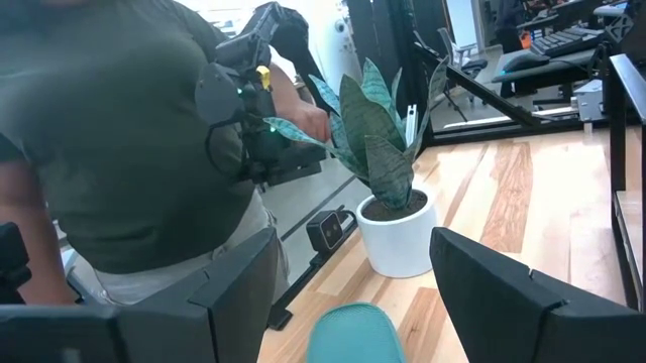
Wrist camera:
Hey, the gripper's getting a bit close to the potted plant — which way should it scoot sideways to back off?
left
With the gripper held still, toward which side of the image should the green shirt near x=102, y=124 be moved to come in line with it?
right
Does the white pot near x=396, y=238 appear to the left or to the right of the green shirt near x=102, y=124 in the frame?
right
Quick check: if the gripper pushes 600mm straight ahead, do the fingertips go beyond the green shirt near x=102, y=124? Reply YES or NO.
YES
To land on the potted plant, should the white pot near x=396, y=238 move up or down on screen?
up
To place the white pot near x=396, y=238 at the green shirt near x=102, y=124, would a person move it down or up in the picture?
up
